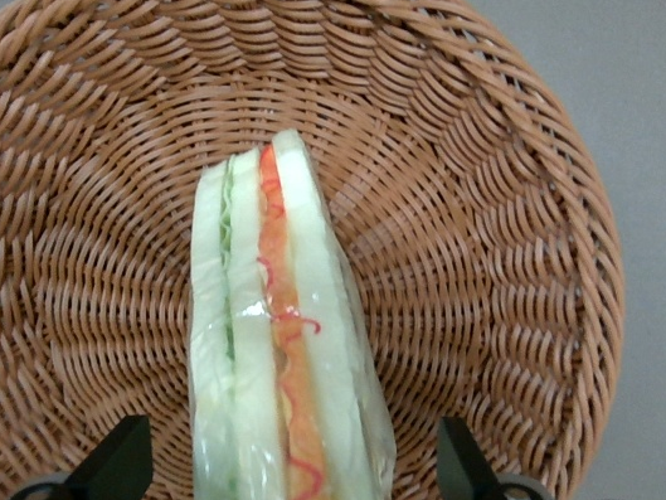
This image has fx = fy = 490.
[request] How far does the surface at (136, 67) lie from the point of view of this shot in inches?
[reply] The distance from the camera to the surface at (136, 67) is 8.1 in.
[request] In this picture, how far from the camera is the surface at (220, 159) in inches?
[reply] Relative to the camera, the surface at (220, 159) sits at a depth of 8.6 in.
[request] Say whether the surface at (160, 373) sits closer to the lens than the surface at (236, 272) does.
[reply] No.
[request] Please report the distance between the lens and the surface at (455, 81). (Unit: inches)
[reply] The range from the camera to the surface at (455, 81) is 7.1 in.
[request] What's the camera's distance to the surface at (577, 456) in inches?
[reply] Relative to the camera, the surface at (577, 456) sits at a depth of 7.4 in.
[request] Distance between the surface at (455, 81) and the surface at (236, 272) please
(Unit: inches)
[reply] The real-world distance between the surface at (455, 81) and the surface at (236, 272) is approximately 4.1 in.
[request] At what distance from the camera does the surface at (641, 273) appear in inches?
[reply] Looking through the camera, the surface at (641, 273) is about 9.3 in away.
